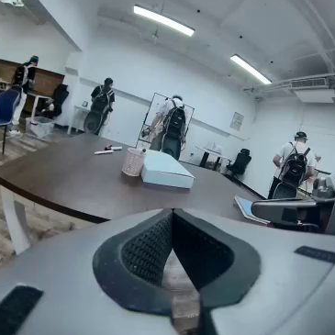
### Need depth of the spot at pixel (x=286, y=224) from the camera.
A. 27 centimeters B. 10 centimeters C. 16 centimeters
C.

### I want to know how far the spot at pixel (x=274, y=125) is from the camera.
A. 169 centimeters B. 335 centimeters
B.

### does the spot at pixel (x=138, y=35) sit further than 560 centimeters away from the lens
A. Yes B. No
B.

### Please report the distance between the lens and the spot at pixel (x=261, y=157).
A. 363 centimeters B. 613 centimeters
A.

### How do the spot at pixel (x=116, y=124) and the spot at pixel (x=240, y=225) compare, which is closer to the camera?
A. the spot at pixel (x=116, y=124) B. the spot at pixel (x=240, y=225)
B.

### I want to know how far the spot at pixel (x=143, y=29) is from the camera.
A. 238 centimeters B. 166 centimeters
A.

